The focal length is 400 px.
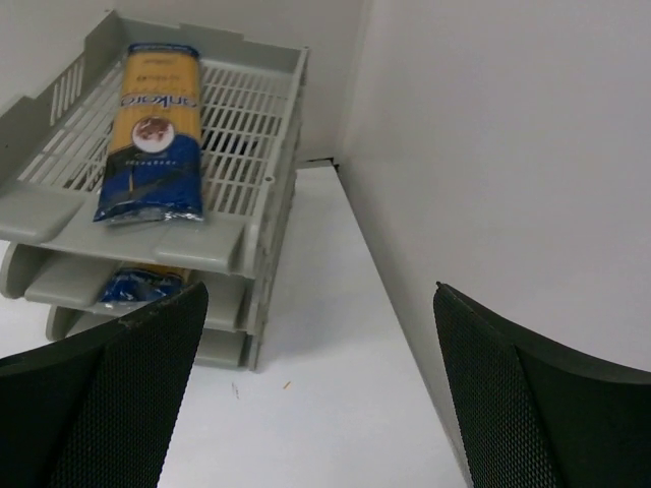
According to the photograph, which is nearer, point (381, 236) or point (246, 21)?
point (246, 21)

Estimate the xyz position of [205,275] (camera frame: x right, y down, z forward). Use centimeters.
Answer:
(-13.6, 3.6, 42.2)

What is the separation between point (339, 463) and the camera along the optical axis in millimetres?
444

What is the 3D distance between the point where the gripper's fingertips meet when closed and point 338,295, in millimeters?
436

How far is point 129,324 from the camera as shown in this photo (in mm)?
101

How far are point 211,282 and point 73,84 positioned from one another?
0.253m

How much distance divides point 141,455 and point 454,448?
18.09 inches

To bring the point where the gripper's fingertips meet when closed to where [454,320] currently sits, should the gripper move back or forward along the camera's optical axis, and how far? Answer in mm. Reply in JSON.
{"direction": "back", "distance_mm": 25}

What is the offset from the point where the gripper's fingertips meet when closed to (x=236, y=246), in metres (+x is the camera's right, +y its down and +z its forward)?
(-0.074, -0.015, 0.177)

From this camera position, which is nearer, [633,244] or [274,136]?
[633,244]

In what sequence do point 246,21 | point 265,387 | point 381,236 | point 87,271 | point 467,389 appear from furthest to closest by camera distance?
1. point 381,236
2. point 246,21
3. point 265,387
4. point 87,271
5. point 467,389

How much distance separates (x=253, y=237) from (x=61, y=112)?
27.0 centimetres

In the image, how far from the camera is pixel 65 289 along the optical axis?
1.286ft

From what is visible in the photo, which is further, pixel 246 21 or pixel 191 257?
pixel 246 21

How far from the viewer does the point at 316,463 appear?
1.445 ft

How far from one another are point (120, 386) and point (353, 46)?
0.601 meters

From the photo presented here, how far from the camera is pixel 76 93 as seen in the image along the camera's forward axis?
42.0cm

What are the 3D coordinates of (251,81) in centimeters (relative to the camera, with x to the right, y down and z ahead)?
(-10.3, -19.9, 49.7)

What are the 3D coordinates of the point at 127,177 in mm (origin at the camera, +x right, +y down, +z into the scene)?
(-175, -54, 335)

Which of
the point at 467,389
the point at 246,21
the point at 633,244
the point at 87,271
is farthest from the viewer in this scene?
the point at 246,21

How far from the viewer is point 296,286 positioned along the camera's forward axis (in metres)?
0.580

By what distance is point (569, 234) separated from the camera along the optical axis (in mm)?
308

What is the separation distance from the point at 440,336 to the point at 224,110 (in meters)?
0.396

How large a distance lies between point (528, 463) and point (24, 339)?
1.890 ft

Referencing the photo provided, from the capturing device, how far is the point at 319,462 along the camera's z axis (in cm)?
44.2

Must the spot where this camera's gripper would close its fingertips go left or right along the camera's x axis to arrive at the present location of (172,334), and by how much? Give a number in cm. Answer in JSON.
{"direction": "left", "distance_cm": 4.3}

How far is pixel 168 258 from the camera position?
1.010ft
